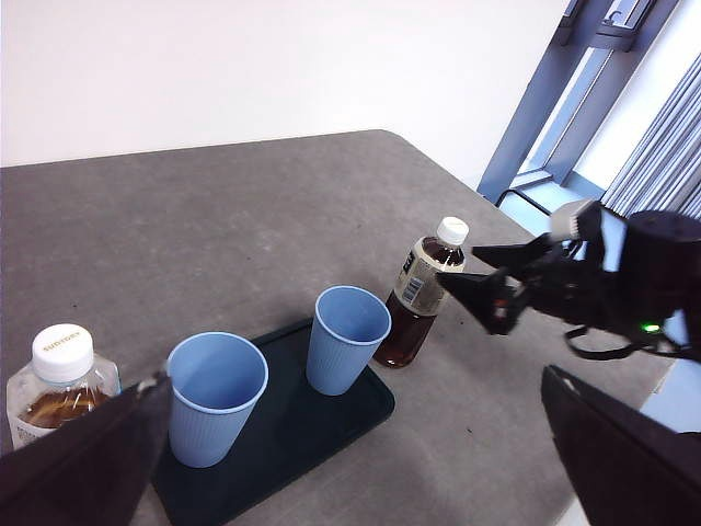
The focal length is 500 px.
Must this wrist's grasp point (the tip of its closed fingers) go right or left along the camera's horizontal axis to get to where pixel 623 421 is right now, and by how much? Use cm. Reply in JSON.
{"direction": "right", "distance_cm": 4.7}

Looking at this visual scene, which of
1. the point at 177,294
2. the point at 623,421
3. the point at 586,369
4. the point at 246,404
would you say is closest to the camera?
the point at 623,421

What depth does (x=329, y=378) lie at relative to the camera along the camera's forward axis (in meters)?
0.55

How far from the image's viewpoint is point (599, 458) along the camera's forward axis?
96 mm

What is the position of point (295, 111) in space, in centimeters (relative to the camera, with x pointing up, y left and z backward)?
(31.0, 12.9, -101.2)

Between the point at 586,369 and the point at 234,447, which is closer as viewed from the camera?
the point at 234,447

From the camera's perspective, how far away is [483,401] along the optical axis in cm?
64.3

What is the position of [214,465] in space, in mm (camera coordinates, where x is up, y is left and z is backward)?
(-190, 136, -471)

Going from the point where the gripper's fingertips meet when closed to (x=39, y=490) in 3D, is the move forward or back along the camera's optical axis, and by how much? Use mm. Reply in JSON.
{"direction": "back", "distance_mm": 45}

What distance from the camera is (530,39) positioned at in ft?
4.85

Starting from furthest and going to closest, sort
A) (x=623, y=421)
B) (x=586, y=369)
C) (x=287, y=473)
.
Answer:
(x=586, y=369) → (x=287, y=473) → (x=623, y=421)

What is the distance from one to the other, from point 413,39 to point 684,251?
89.1cm

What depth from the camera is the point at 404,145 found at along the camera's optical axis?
3.933 feet

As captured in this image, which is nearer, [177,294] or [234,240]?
[177,294]

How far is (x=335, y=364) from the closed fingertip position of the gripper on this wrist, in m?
0.41

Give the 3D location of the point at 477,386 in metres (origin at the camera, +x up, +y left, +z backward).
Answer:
(-0.163, -0.157, -0.660)

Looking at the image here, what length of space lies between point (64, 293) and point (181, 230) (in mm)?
184

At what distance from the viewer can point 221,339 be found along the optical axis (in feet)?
1.48

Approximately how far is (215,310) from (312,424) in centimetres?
19.4

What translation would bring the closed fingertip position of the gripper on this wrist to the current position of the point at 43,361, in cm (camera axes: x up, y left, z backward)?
(-2.4, 17.3, -15.0)

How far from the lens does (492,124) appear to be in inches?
65.42

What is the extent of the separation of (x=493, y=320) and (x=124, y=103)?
635 mm

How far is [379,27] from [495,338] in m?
0.68

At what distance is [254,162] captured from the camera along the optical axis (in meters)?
0.92

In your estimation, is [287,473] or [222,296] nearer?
[287,473]

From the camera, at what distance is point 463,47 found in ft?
4.16

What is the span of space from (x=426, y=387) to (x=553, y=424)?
53.4cm
